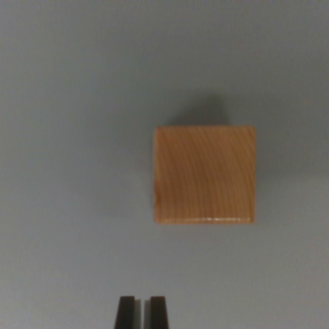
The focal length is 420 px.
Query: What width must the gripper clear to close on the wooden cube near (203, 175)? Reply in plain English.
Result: Side to side, the width of the wooden cube near (203, 175) is about 4.4 cm.
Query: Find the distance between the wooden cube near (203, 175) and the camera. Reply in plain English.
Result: Measured from the camera, the wooden cube near (203, 175) is 18.1 cm away.
